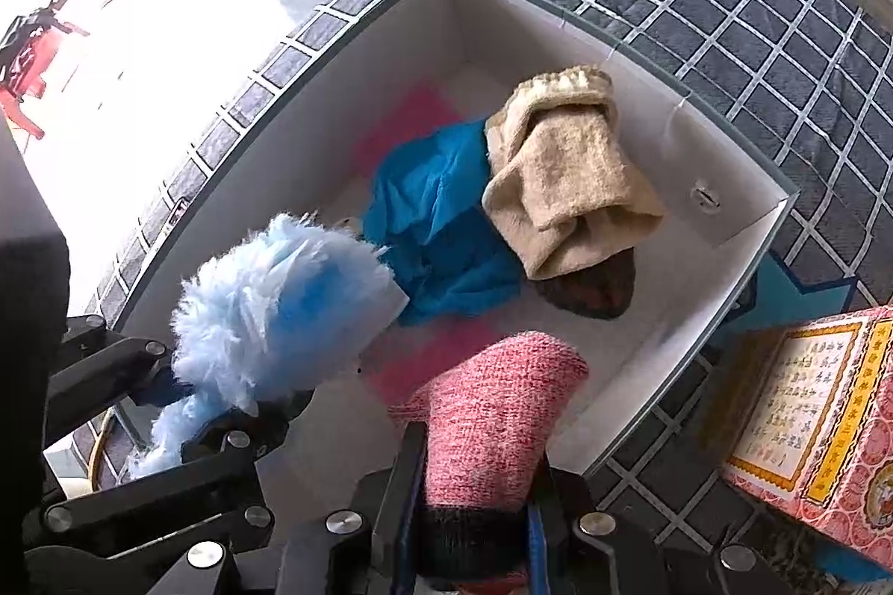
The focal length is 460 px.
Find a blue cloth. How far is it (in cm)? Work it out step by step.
Pixel: (448, 256)
Opposite edges: (414, 141), (459, 313)
Size in the image = sqrt((459 - 414)**2 + (313 - 141)**2) = 178 px
Physical size ~ 8.7 cm
Depth = focal length * physical size / size in the image = 460 * 8.7 / 178 = 22.5 cm
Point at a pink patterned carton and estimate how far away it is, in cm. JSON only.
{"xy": [859, 421], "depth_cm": 9.9}
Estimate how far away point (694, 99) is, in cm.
16.1
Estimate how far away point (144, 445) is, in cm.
17.2
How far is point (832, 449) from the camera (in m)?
0.105
